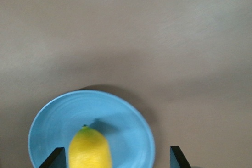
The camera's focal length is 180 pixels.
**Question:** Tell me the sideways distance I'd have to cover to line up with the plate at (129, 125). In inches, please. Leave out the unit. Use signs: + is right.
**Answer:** 0.4

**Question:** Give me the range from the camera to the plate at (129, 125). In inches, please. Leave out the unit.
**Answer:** 11.1

